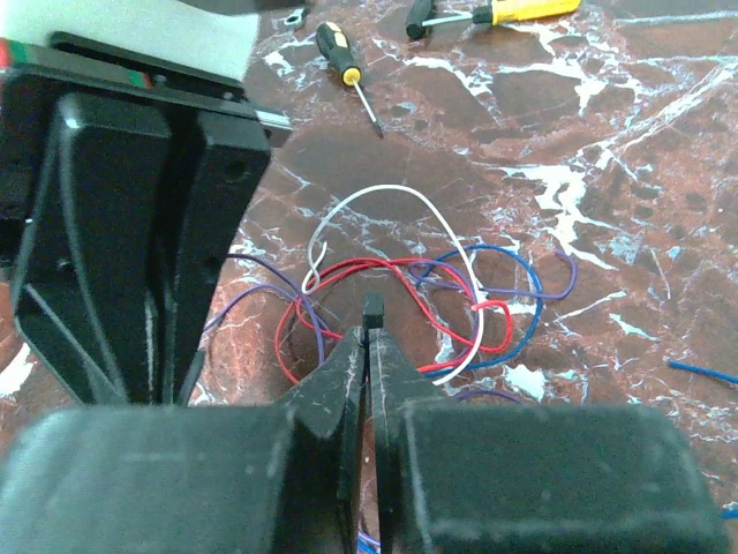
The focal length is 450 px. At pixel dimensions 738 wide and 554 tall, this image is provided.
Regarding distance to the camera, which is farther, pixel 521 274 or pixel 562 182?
pixel 562 182

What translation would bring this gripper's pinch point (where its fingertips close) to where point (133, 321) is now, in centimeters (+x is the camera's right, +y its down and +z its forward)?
(-6.2, -0.6, -2.1)

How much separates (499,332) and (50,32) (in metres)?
0.199

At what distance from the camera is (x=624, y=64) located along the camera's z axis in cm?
32.6

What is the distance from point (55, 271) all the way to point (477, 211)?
0.212 m

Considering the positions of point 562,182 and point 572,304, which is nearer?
point 572,304

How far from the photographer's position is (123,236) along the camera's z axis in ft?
0.384

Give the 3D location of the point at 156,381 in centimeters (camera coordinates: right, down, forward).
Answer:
(-6.6, 3.1, 13.7)

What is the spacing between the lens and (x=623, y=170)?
26.8cm

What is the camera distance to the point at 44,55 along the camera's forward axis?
97mm

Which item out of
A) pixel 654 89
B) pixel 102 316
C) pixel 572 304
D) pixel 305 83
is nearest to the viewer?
pixel 102 316

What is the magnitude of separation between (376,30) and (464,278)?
30.1 cm

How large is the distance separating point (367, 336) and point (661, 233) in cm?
19.1

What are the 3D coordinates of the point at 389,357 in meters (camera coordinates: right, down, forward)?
(0.004, 0.019, 0.110)

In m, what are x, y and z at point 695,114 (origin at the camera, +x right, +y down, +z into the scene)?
(0.205, -0.104, 0.283)

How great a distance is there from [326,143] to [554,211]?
17.1cm

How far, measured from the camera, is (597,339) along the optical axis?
0.691 feet

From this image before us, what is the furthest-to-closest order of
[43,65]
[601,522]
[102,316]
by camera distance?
[102,316] → [43,65] → [601,522]

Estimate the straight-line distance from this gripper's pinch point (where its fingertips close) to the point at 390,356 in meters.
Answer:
0.039

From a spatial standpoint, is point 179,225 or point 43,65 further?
point 179,225

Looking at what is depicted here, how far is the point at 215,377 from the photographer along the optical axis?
0.239 m

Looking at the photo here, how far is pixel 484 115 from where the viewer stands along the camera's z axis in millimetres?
322

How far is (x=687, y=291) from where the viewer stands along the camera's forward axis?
0.216m

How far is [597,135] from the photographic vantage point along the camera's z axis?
289 mm

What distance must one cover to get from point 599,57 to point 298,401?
366mm

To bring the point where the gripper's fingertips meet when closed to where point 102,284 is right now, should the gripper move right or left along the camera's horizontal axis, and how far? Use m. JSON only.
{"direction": "left", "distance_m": 0.066}

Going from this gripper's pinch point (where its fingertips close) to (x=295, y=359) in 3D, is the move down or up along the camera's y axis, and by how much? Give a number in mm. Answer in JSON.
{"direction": "down", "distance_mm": 23}
